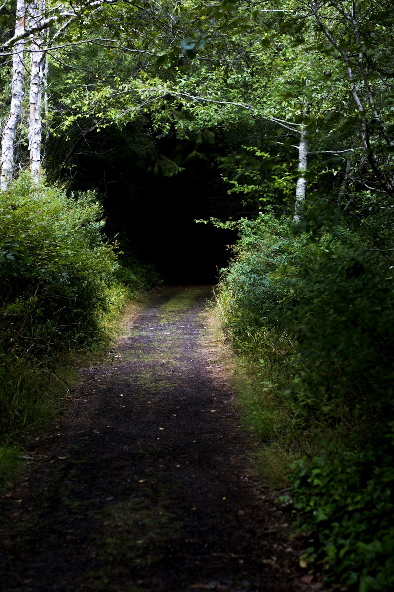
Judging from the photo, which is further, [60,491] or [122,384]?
[122,384]

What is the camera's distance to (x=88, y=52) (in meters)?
14.9

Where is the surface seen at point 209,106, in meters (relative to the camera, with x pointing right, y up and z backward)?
(0.36, 5.73, -13.41)

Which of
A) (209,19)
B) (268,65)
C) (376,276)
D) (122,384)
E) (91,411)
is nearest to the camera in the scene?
(376,276)

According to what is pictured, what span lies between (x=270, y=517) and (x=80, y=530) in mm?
1389

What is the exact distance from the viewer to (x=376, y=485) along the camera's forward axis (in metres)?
2.98

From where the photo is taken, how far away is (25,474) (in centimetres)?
405

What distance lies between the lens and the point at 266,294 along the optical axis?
7914 millimetres

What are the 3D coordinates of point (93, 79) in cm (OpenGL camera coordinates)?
(-369, 766, -1570)

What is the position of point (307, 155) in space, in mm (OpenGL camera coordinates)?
(3226, 4114, -12945)

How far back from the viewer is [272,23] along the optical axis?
4.70 meters

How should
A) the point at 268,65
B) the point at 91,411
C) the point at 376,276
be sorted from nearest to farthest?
the point at 376,276 → the point at 91,411 → the point at 268,65

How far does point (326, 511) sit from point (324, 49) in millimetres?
3579

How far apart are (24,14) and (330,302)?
10.1m

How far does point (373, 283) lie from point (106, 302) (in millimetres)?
6540

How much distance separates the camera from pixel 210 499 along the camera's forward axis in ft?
11.8

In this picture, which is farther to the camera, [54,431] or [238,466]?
[54,431]

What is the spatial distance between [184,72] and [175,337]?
10.5 meters

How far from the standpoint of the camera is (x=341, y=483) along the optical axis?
3111mm

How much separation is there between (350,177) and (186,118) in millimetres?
11754

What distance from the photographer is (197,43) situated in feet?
10.7

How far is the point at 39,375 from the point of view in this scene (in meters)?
5.73

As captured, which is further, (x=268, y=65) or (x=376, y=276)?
(x=268, y=65)
